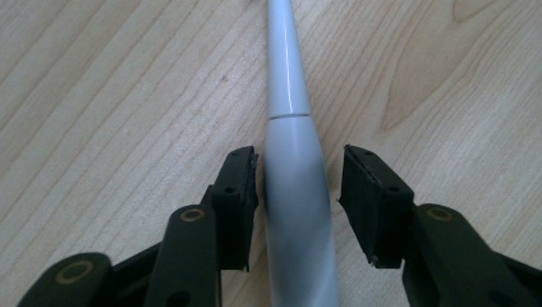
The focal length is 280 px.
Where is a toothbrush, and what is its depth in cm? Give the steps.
Location: (298, 214)
Edges: (264, 156), (320, 151)
Size in pixels = sqrt((320 - 264)**2 + (156 - 151)**2) = 56 px
True size ~ 1.7 cm
Distance from the camera = focal length * true size / size in pixels = 280 * 1.7 / 56 = 8.5 cm
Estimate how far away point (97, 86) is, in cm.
10.8
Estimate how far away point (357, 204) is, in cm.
8.3
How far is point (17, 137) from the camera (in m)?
0.107
